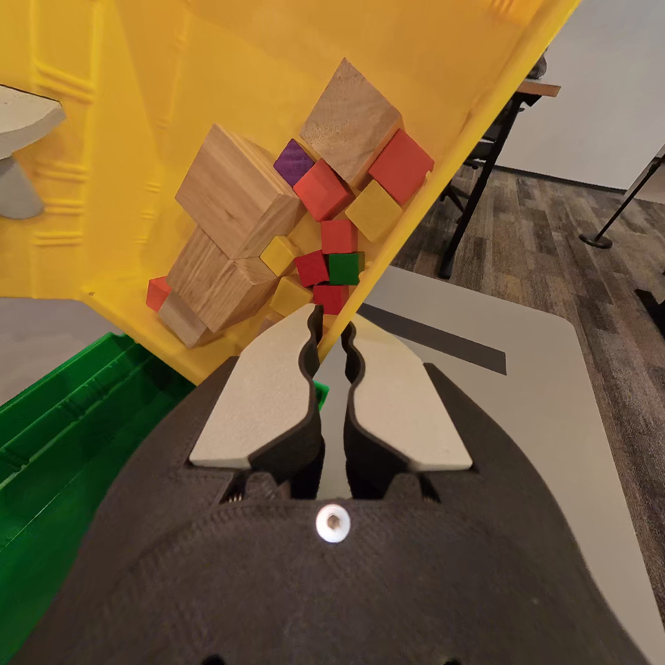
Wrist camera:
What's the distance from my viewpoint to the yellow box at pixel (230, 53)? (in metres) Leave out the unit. 0.161
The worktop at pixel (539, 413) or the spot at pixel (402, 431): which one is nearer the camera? spot at pixel (402, 431)
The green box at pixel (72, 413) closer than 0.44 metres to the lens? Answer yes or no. yes
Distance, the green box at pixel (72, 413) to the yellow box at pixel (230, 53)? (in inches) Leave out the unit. 11.9
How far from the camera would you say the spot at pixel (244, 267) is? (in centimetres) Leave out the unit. 16.4
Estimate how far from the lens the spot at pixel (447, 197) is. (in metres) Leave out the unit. 2.825
